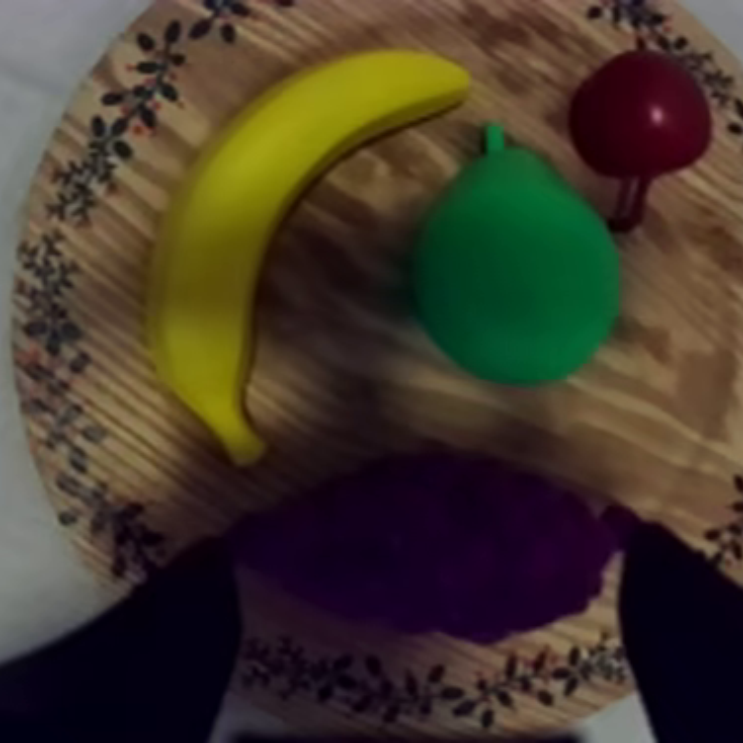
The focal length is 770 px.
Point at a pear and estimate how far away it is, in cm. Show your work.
Location: (514, 277)
Edges: (429, 208), (603, 338)
Size in pixels = sqrt((603 - 429)**2 + (338 - 208)**2) = 217 px
Real size ~ 6.4 cm
Depth = focal length * real size / size in pixels = 770 * 6.4 / 217 = 22.7 cm
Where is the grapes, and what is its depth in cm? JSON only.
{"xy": [429, 546], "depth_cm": 20.9}
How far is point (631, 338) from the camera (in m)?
0.281
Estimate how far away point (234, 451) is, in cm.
23.2
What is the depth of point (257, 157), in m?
0.211
